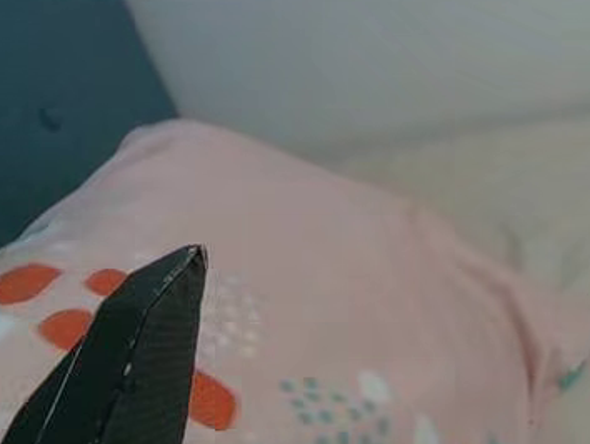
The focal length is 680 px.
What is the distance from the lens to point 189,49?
80.8cm

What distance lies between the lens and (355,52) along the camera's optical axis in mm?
774

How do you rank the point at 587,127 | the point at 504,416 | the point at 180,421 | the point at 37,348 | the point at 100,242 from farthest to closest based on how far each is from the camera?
the point at 587,127, the point at 504,416, the point at 100,242, the point at 37,348, the point at 180,421

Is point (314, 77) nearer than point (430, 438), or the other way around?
point (430, 438)

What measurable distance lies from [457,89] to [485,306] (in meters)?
0.39

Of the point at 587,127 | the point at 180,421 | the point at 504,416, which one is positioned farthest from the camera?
the point at 587,127

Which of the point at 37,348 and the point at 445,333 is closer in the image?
the point at 37,348

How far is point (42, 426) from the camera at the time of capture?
0.08m

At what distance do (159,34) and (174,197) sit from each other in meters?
0.52

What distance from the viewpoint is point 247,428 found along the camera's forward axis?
0.28 m

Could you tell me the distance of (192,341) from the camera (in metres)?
0.11

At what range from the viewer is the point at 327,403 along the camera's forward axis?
1.007 feet

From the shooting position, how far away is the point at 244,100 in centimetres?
83.3

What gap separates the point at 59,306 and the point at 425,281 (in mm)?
254

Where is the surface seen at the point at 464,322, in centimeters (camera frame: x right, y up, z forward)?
(10.8, -6.4, 42.9)

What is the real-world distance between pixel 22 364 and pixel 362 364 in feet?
0.56

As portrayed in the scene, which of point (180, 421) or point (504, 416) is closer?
point (180, 421)

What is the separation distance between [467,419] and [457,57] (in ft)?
1.64

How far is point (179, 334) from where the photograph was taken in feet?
0.34

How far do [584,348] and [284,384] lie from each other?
291 millimetres

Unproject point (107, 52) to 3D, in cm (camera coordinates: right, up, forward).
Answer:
(-19.2, 17.5, 69.9)

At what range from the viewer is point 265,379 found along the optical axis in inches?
11.74

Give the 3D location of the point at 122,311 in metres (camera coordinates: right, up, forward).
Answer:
(-0.022, -0.011, 0.091)
